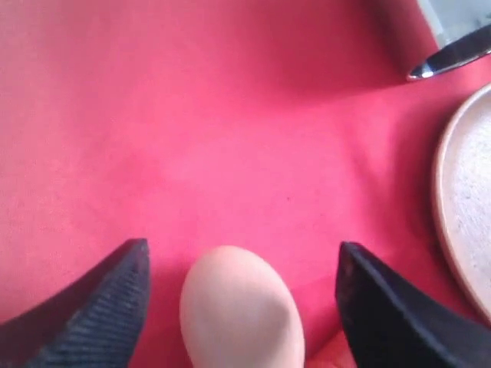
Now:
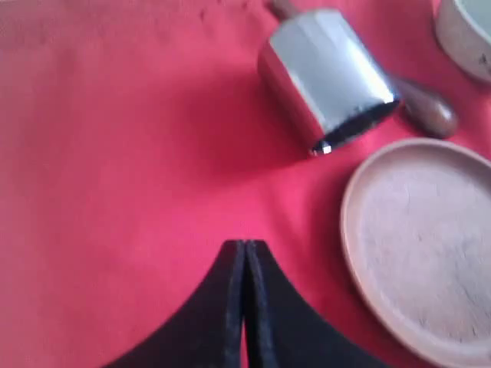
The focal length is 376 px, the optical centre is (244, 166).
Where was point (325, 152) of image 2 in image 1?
[425, 75]
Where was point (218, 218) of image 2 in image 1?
[284, 142]
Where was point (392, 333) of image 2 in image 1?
[479, 305]
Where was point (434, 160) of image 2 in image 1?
out of view
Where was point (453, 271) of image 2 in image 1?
out of view
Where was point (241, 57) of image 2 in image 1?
out of view
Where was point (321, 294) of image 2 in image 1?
[398, 249]
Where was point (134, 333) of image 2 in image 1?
[177, 261]
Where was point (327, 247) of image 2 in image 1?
[411, 194]
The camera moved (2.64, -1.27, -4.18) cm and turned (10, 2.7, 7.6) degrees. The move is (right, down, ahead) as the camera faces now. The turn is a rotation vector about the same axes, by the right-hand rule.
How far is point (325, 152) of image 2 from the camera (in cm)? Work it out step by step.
Same point in image 1: (425, 75)
Lens distortion: small
Without the rotation = (425, 75) rotated by (-10, -2.7, -7.6) degrees = (390, 123)
Disparity in x = 390 − 325 = 65 px
Pixels from centre = 390 − 244 = 146 px
Depth = (focal length × move right − pixels from centre × move ahead) ÷ disparity = (376 × 2.64 − 146 × (-4.18)) ÷ 65 = (992.64 − (-610.28)) ÷ 65 = 1602.92 ÷ 65 = 24.7 cm
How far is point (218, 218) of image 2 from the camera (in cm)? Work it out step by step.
Same point in image 1: (284, 142)
Lens distortion: small
Without the rotation = (284, 142) rotated by (-10, -2.7, -7.6) degrees = (267, 204)
Disparity in x = 267 − 218 = 49 px
Pixels from centre = 267 − 244 = 23 px
Depth = (focal length × move right − pixels from centre × move ahead) ÷ disparity = (376 × 2.64 − 23 × (-4.18)) ÷ 49 = (992.64 − (-96.14)) ÷ 49 = 1088.78 ÷ 49 = 22.2 cm
